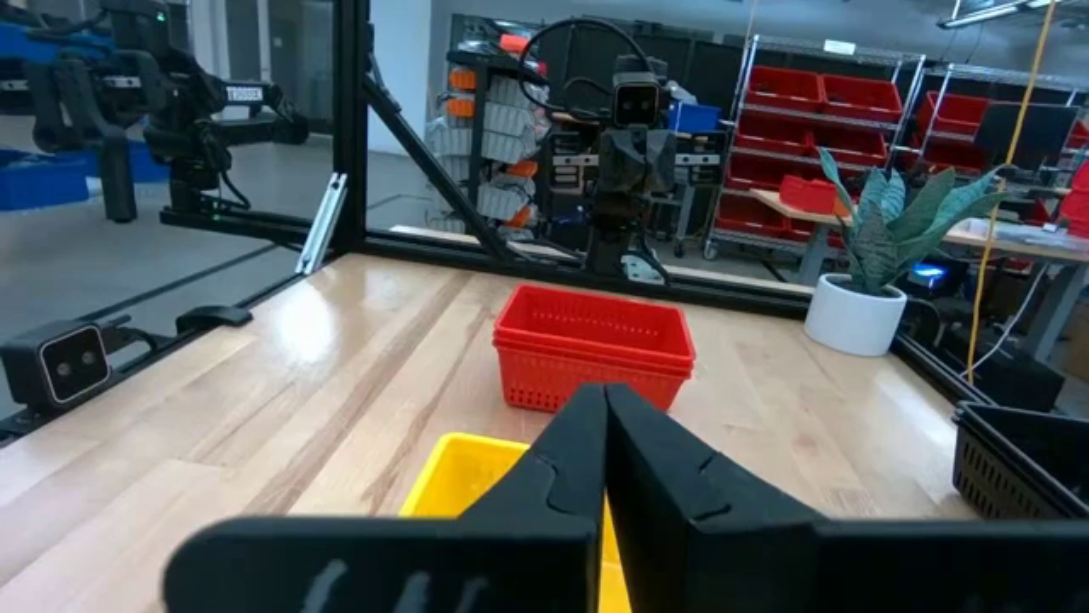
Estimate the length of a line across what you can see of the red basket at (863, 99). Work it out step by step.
Real span ≈ 50.4 cm
Edges: (824, 94), (901, 103)
Span in pixels = √((901 - 824)² + (103 - 94)²) = 78 px
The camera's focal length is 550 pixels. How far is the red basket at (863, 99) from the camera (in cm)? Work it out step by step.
Distance from the camera = focal length · real span / span in pixels = 550 · 50.4 / 78 = 355.4 cm
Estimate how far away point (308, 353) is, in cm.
48.1
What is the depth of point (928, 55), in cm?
387.4
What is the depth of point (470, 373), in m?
0.483
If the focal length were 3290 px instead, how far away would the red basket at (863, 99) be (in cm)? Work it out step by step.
Distance from the camera = focal length · real span / span in pixels = 3290 · 50.4 / 78 = 2125.8 cm
